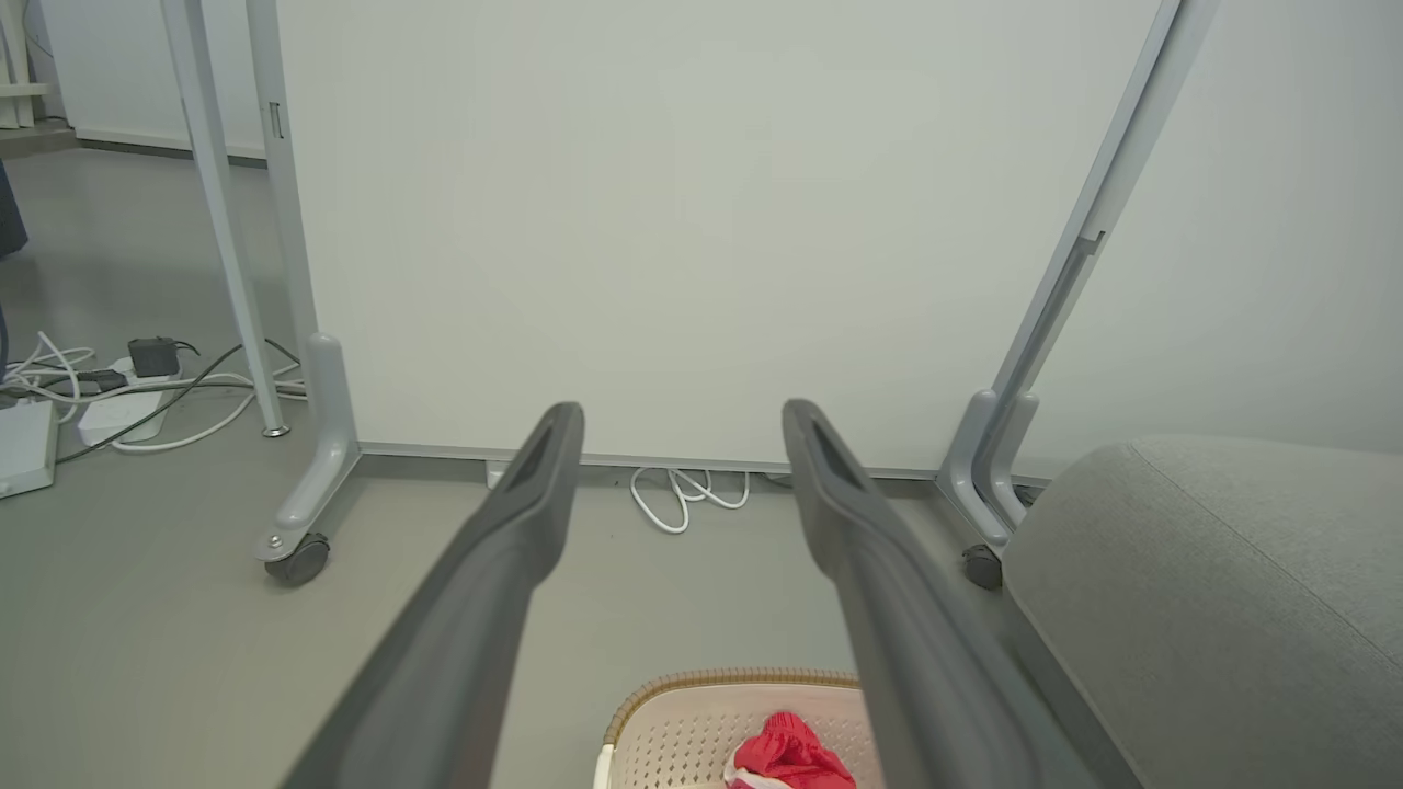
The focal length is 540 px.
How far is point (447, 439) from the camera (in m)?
0.768
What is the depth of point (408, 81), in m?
0.553
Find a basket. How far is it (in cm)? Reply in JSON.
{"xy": [694, 713], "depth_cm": 45.3}
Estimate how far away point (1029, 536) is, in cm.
62.9
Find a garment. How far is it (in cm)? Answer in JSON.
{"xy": [782, 759], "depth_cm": 45.6}
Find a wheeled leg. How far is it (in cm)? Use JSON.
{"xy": [294, 551], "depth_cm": 60.6}
